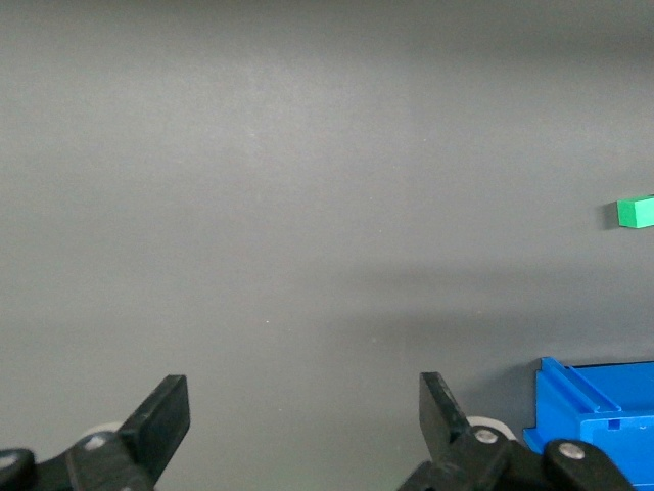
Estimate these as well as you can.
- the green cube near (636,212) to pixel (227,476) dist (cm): 72
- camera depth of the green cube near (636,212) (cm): 52
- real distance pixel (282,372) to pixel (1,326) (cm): 44
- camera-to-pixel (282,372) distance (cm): 61
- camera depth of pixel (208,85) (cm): 54
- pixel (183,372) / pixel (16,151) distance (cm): 40
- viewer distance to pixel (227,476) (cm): 64
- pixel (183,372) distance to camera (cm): 61
